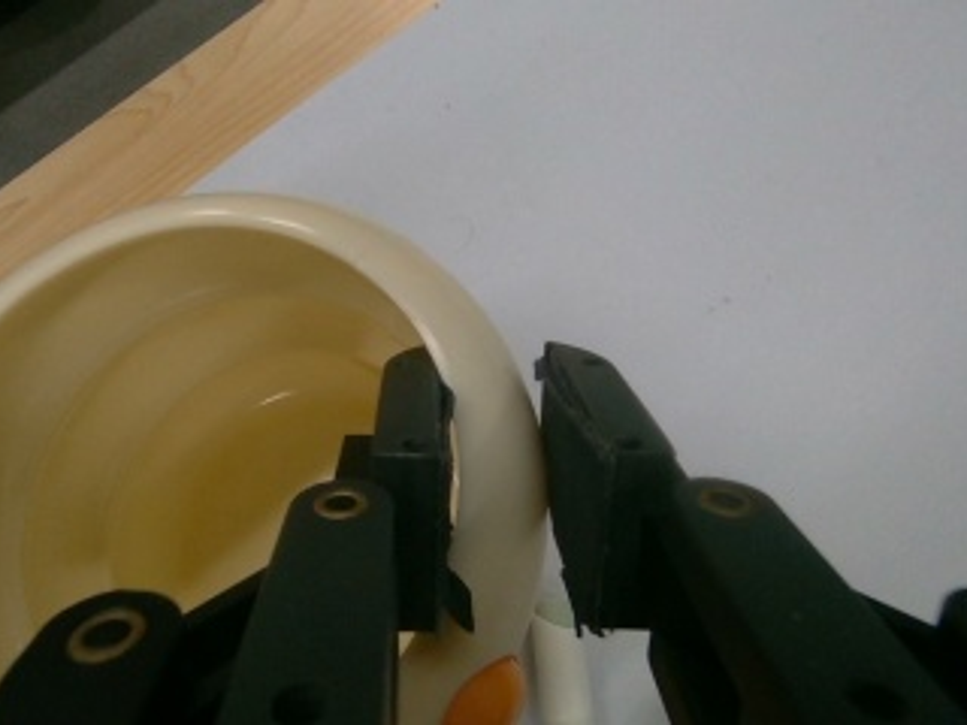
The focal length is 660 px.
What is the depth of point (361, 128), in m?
0.256
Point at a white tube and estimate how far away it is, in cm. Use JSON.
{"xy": [563, 687], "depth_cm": 16.6}
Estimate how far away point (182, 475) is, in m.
0.169
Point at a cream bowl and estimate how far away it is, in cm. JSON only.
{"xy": [161, 448], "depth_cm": 16.7}
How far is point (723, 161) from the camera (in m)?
0.221
